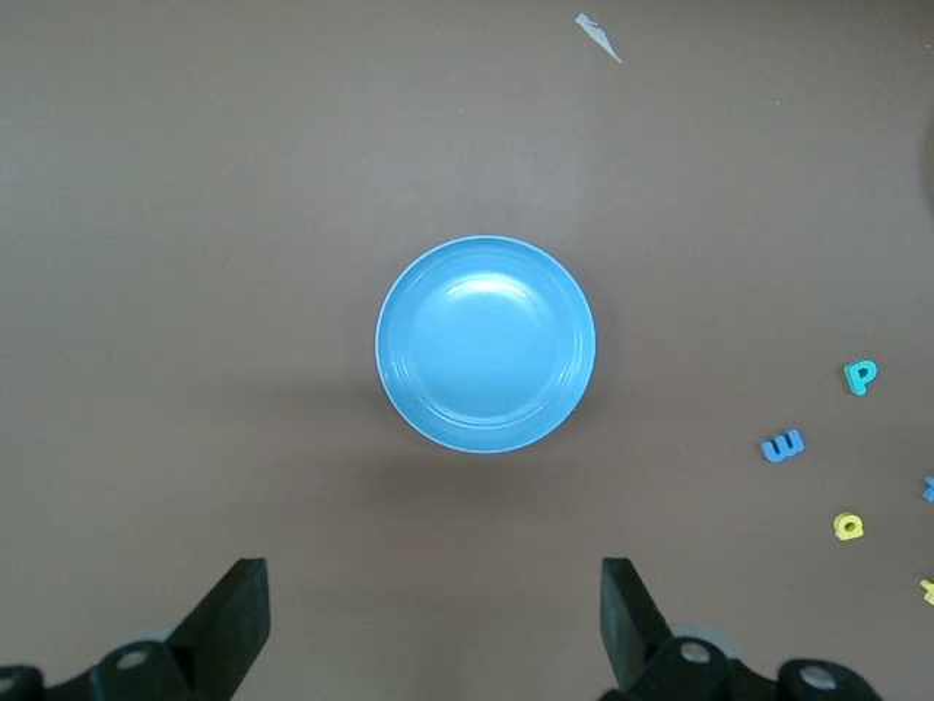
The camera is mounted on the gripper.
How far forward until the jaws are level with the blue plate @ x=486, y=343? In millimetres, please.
Looks like 367mm.
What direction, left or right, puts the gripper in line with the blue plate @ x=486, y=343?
Pretty sure it's right.
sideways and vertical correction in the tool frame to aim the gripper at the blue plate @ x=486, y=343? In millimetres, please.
Go 24mm to the right and 42mm up.
